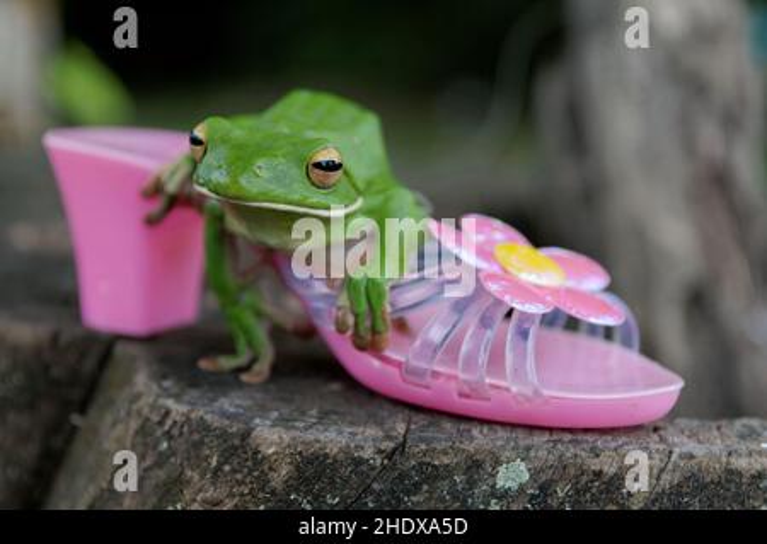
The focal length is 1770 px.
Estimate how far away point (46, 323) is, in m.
0.489
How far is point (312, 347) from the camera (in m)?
0.485
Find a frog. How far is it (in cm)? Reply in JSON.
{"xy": [280, 195], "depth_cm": 40.8}
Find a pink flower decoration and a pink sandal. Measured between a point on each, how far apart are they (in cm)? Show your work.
Pink flower decoration: pixel (530, 270), depth ≈ 42.6 cm
Pink sandal: pixel (444, 338), depth ≈ 42.3 cm
Difference in the image plane ≈ 2.7 cm
Depth difference = 42.6 - 42.3 = 0.3 cm
Straight-line distance = √(difference in the image plane² + depth difference²) = √(2.7² + 0.3²) = 2.7 cm
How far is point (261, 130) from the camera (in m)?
0.421
